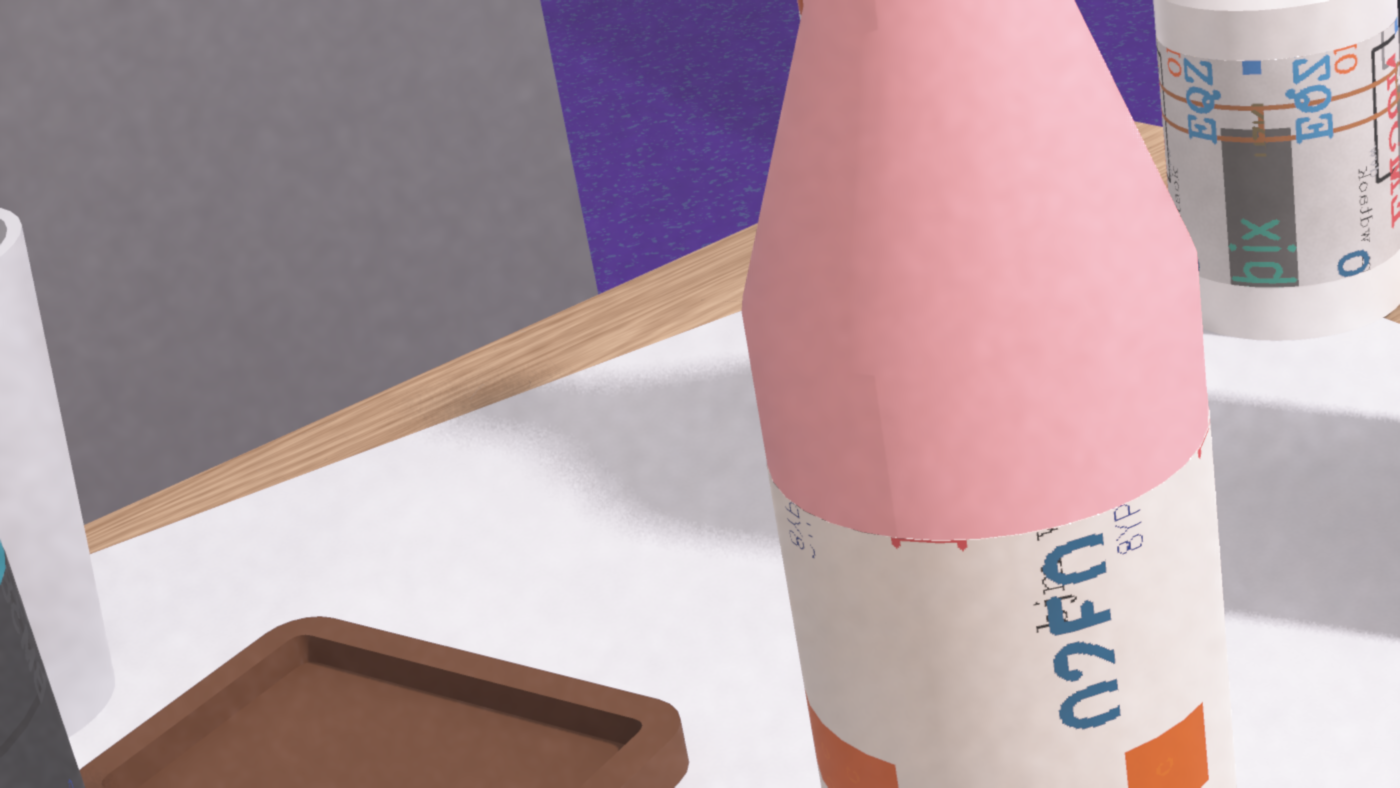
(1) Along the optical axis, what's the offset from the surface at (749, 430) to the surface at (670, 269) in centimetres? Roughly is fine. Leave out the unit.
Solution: 11
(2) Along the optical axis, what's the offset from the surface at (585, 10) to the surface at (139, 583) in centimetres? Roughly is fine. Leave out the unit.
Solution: -315
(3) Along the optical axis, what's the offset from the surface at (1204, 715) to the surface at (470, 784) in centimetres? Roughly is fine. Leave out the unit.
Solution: 14
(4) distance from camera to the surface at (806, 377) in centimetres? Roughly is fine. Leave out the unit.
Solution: 28
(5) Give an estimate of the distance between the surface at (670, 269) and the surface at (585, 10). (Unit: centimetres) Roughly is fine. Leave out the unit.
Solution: 308
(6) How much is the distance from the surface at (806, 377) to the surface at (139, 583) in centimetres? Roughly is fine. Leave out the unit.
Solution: 32
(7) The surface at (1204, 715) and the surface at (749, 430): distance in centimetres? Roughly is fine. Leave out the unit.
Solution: 28
